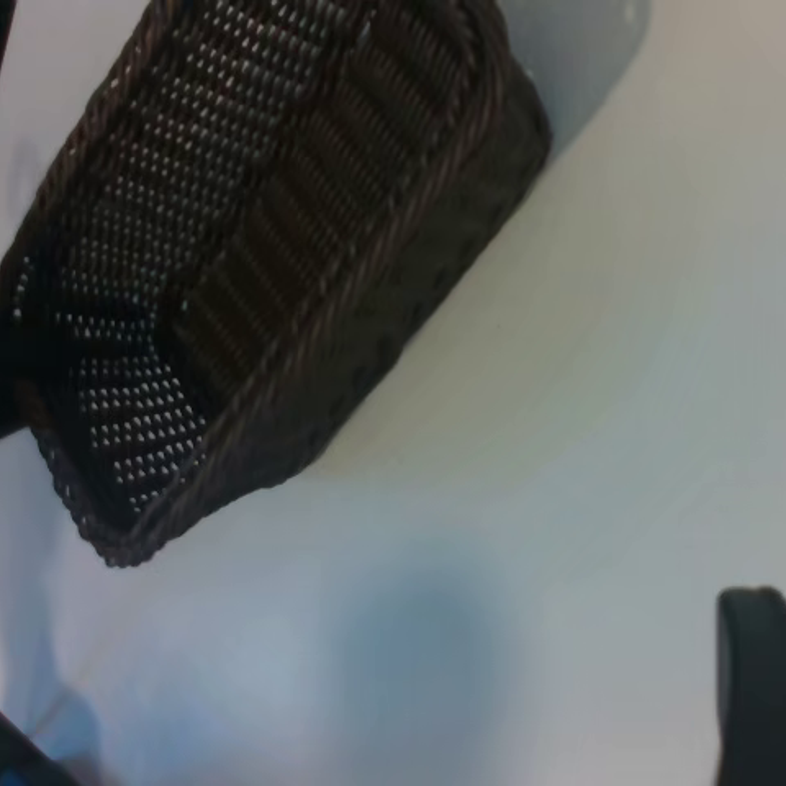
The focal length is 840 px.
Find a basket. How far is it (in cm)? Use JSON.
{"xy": [264, 264], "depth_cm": 47.0}
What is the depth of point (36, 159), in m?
0.627
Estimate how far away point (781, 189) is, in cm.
34.3
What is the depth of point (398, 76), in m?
0.427
